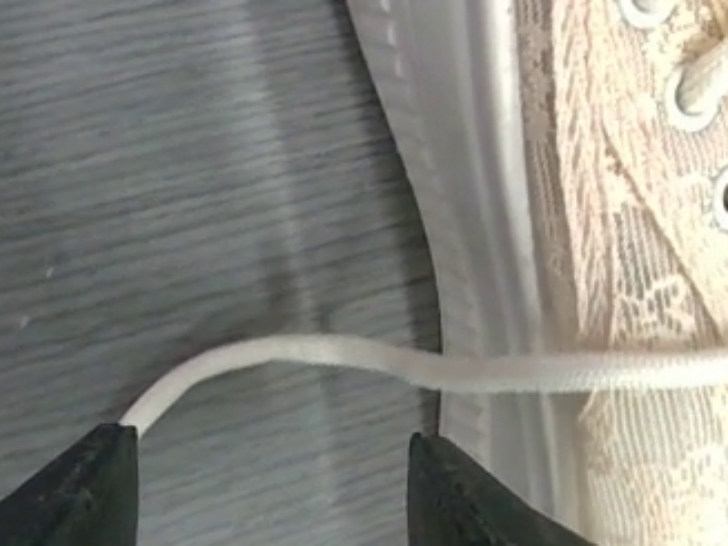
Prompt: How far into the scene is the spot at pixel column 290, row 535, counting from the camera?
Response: The spot at pixel column 290, row 535 sits about 7.3 inches away.

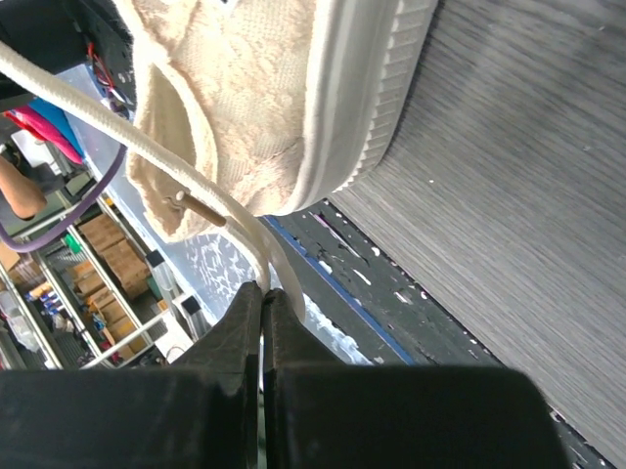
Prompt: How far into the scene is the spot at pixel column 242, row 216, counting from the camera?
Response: The spot at pixel column 242, row 216 sits about 4.8 inches away.

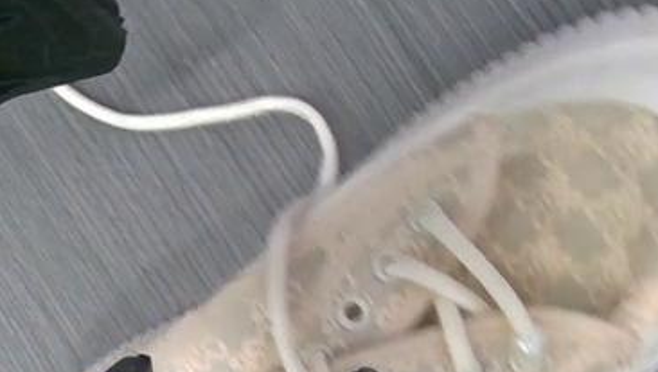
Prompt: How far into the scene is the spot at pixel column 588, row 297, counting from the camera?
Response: The spot at pixel column 588, row 297 sits about 8.1 inches away.

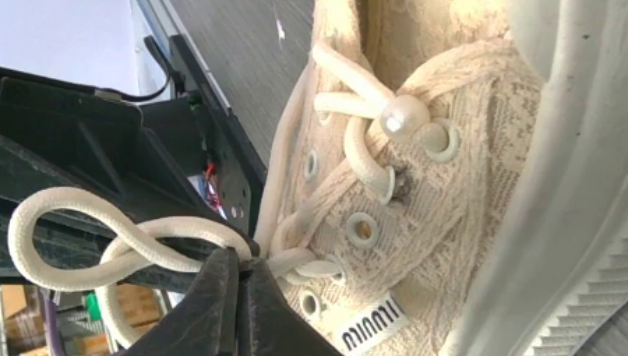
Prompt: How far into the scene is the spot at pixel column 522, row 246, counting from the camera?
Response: The spot at pixel column 522, row 246 sits about 4.8 inches away.

